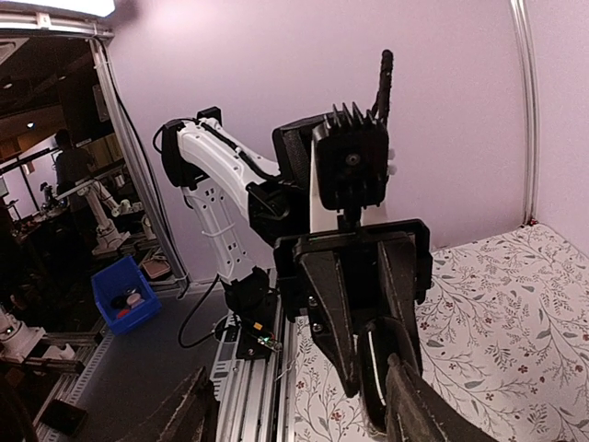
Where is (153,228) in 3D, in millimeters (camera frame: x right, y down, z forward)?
(-385, 26, 789)

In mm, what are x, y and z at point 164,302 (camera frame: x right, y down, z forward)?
(-372, 236, 816)

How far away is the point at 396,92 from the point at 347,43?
155mm

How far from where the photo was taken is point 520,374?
368mm

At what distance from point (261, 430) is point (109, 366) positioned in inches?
17.15

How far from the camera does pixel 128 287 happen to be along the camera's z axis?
2.828ft

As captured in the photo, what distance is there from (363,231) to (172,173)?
377 millimetres

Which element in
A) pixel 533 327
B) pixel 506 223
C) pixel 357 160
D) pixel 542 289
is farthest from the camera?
pixel 506 223

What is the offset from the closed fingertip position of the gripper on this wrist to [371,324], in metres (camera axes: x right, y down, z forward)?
(0.031, -0.007, 0.033)

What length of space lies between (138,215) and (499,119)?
134.3 cm

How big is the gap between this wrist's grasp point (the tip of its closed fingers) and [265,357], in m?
0.517

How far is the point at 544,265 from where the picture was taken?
0.556m

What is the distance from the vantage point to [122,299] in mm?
832

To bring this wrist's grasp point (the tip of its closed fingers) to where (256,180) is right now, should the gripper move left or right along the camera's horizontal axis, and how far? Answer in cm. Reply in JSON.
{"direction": "left", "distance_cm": 4.5}

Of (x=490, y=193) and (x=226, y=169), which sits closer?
(x=226, y=169)

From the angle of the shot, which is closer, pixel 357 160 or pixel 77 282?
pixel 357 160

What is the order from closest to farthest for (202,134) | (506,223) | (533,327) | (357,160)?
1. (357,160)
2. (202,134)
3. (533,327)
4. (506,223)

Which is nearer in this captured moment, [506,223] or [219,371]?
[219,371]

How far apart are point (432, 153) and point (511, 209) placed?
0.323 meters

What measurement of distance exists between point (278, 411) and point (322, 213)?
40.8 centimetres

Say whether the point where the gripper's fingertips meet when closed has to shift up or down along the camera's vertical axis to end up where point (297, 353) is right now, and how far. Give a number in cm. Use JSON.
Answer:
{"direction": "down", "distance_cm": 20.1}

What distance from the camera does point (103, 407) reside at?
489mm

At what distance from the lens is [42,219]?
109.94 inches

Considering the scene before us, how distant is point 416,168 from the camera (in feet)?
2.366

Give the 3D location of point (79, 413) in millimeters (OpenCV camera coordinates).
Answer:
(-460, 414, 467)

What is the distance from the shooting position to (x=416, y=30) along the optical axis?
0.582 metres

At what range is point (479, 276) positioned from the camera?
602 mm
